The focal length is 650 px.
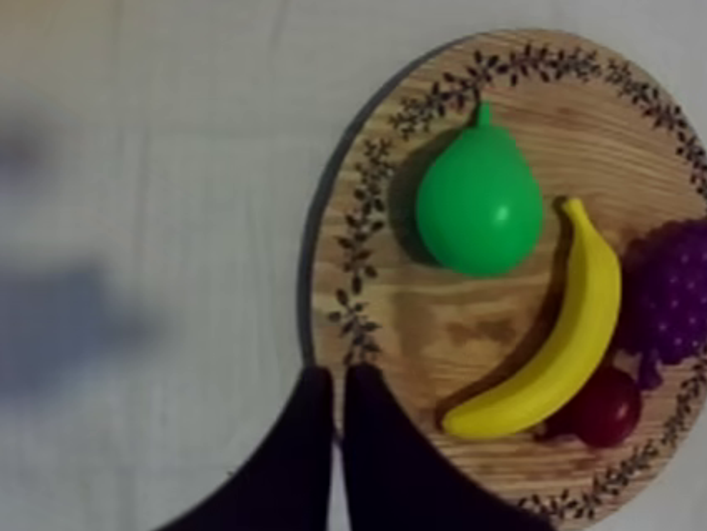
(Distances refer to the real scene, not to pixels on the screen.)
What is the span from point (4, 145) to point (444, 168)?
232mm

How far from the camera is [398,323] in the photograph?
1.181 ft

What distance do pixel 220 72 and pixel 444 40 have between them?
13.8 cm

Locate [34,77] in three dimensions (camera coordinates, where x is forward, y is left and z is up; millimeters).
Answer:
(301, 168, 101)

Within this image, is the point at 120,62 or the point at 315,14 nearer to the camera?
the point at 120,62

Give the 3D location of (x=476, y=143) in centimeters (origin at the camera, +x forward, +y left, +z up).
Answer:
(33.7, -6.6, 6.5)

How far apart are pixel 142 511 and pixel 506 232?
245 millimetres

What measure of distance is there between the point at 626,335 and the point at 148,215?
300 millimetres

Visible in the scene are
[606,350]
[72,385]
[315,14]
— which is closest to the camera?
[72,385]

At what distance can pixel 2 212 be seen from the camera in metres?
0.30

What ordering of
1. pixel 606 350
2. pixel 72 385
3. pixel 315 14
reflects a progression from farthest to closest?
1. pixel 606 350
2. pixel 315 14
3. pixel 72 385

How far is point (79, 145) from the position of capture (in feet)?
1.02

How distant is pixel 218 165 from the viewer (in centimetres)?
33.3

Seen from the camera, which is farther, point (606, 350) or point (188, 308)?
point (606, 350)

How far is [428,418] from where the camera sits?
0.36 meters

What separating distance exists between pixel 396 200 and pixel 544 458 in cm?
19.4

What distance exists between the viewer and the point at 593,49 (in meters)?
0.40

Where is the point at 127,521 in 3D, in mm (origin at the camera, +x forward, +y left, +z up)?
(315, 122, -140)

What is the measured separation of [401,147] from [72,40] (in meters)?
0.19

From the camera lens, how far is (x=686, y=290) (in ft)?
1.22

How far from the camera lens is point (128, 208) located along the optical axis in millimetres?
318

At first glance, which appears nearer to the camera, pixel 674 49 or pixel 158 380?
pixel 158 380

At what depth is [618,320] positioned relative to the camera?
1.303 ft
